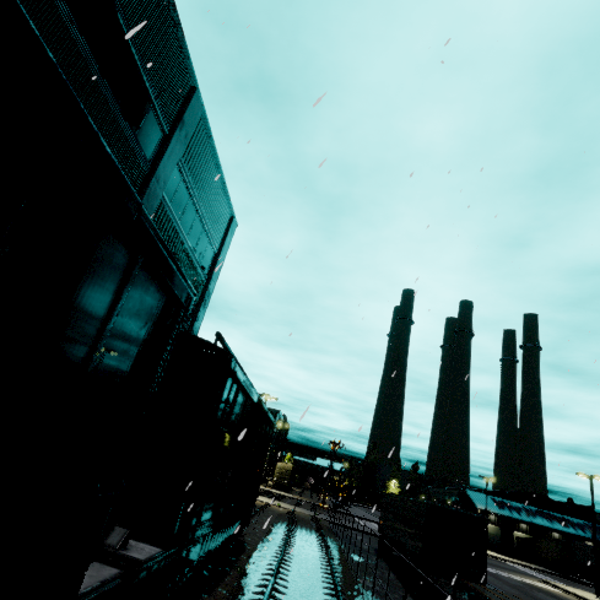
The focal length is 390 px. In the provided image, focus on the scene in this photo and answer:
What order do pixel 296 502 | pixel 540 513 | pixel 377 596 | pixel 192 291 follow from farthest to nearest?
pixel 540 513 > pixel 296 502 > pixel 377 596 > pixel 192 291

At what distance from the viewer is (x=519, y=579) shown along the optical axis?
3600cm

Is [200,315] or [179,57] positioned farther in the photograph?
[200,315]

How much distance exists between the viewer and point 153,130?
12.7 m

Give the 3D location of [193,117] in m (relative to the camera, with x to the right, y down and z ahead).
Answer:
(-4.07, -6.92, 14.49)

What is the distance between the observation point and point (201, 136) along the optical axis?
16019 millimetres

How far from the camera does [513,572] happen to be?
41.4 meters

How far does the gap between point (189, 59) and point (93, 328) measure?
43.9ft

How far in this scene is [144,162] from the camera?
1233 centimetres

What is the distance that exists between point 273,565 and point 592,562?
5846 cm

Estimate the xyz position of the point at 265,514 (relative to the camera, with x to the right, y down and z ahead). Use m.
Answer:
(-2.55, 15.22, 28.19)

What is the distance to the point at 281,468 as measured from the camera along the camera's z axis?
212 feet

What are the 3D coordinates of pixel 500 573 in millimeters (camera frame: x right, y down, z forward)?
(17767, 24416, 36471)

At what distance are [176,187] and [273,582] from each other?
44.8 feet

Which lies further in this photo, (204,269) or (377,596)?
(204,269)

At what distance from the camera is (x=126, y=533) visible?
5.96 m

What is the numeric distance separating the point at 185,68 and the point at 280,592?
56.2 ft

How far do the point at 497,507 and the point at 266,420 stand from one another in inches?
2614

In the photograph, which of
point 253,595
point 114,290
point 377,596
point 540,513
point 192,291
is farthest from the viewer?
point 540,513

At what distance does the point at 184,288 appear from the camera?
188 inches

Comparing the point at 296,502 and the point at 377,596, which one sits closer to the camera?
the point at 377,596

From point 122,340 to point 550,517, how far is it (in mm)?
82659

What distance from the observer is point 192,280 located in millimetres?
18157
